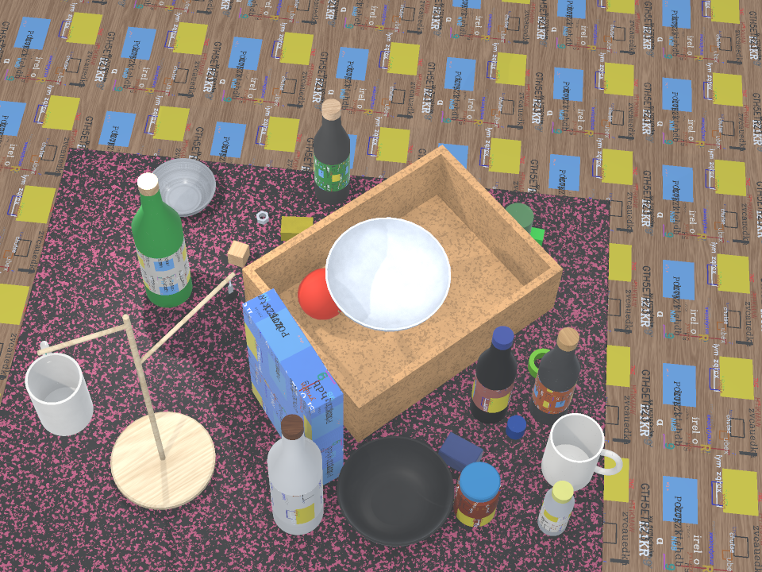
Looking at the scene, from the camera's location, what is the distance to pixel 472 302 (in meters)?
2.31

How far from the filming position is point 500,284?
2325mm

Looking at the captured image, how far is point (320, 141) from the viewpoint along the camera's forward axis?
2273 mm

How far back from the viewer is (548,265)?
7.246ft

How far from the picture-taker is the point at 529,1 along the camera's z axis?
358.1cm

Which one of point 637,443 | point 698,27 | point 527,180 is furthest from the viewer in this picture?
point 698,27

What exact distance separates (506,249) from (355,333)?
282 millimetres

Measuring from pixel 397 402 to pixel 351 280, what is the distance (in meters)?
0.22

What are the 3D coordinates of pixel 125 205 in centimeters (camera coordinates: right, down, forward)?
(-43.2, -13.6, 239.0)

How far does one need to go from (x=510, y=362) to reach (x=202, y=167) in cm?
66.7

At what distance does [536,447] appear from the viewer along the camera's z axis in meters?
2.18

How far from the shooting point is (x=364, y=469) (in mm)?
2130

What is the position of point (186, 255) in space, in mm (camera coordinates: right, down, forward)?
(-306, -48, 2218)

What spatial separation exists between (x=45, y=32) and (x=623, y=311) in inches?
61.82

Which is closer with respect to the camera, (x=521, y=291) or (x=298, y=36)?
(x=521, y=291)

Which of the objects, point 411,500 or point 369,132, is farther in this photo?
point 369,132

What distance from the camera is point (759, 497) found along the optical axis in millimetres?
2900
